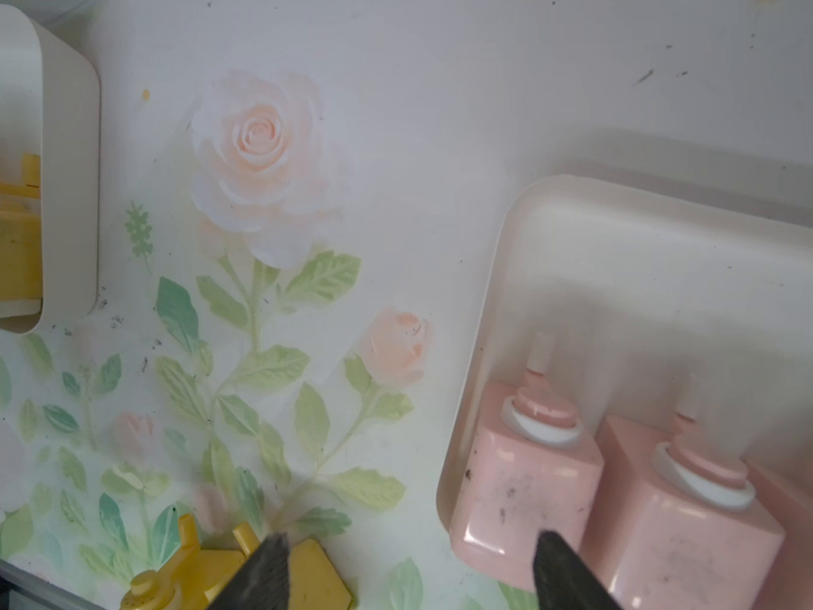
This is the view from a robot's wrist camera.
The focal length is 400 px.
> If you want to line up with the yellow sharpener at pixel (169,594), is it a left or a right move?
Left
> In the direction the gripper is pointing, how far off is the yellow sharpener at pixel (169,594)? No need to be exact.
0.09 m
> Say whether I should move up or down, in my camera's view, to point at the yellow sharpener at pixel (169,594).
Down
